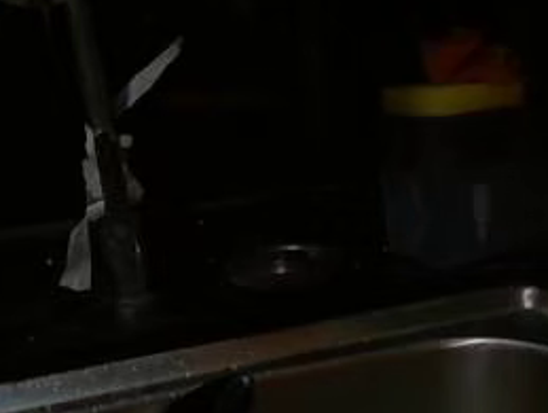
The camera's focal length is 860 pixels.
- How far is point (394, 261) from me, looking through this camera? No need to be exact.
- About 60cm from the camera.
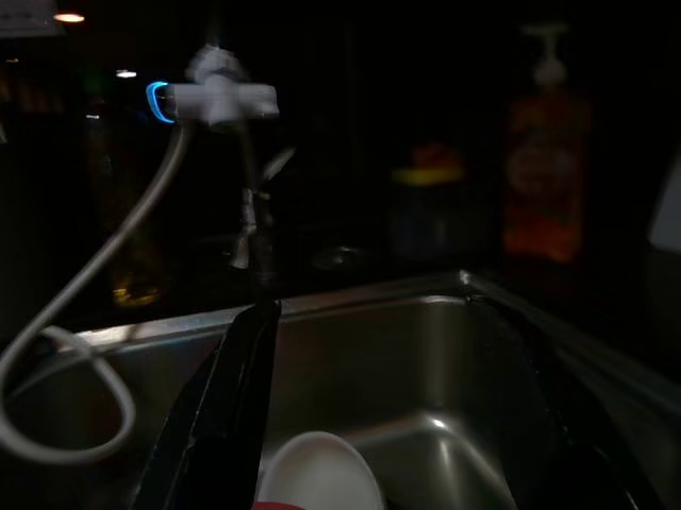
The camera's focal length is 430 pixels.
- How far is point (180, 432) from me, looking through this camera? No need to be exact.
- About 6cm from the camera.
